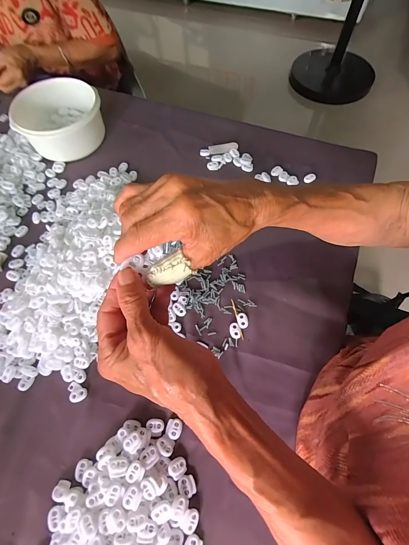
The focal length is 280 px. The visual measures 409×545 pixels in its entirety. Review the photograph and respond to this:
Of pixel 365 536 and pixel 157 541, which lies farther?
pixel 157 541

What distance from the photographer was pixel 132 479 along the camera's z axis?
312 millimetres

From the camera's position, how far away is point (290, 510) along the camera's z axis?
19.8 cm

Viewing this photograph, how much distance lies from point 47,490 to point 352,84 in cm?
180.7

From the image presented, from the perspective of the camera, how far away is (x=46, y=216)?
48.8cm

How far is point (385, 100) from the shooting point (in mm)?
1440

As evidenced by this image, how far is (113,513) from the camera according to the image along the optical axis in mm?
296

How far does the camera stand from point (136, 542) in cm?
28.9

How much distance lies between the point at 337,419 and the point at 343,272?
0.225 metres

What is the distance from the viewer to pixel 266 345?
0.394m

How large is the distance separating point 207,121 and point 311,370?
1.711 ft

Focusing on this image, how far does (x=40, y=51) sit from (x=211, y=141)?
1.492ft

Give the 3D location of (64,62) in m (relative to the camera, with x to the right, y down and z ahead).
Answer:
(-0.334, -0.501, 0.663)

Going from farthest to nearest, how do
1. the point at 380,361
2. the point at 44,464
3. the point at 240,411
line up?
1. the point at 44,464
2. the point at 380,361
3. the point at 240,411

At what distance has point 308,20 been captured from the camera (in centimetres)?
163.8

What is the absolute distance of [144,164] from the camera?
54.0cm

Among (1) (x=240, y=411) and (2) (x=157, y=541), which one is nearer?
(1) (x=240, y=411)

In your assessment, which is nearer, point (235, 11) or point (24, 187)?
point (24, 187)

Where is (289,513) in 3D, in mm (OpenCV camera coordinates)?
(61, 172, 197)

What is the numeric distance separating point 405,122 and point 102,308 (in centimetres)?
183.5

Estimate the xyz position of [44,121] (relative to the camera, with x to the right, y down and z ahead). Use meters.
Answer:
(-0.320, -0.302, 0.556)

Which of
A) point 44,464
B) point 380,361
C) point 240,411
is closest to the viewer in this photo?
point 240,411

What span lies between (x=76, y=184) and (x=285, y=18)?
191.5 centimetres
